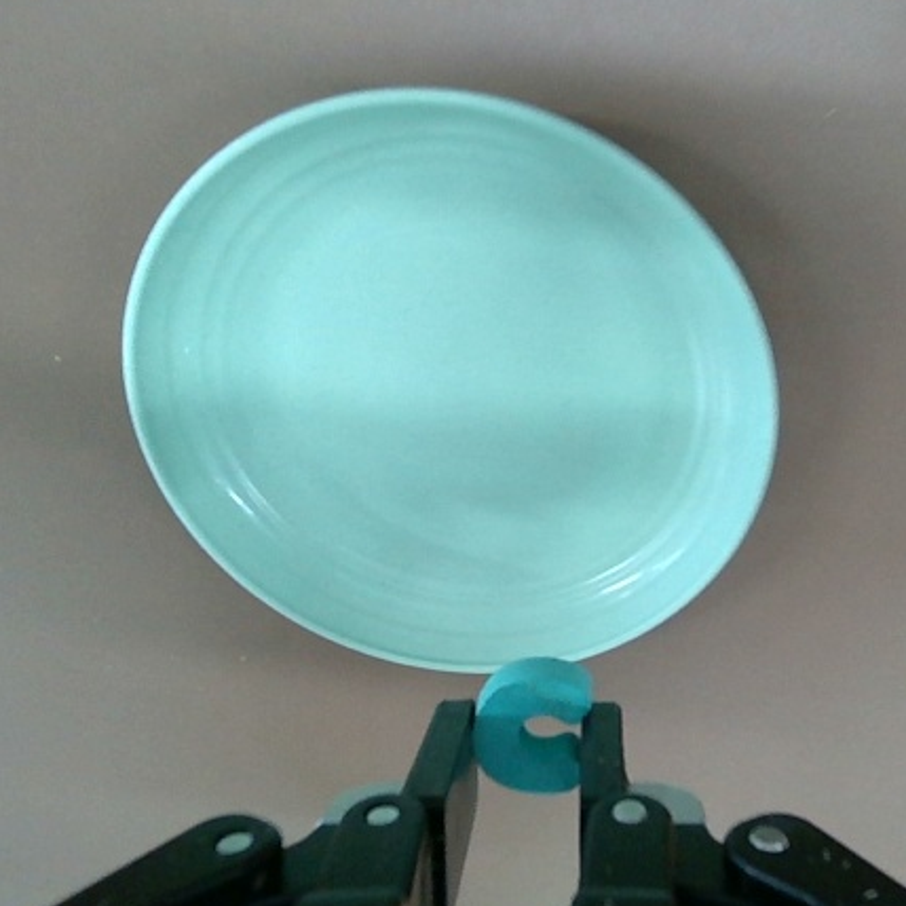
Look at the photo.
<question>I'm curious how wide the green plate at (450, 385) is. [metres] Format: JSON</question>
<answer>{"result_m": 0.195}</answer>
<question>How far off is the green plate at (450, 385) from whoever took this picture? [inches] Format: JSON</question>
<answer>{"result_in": 10.5}</answer>
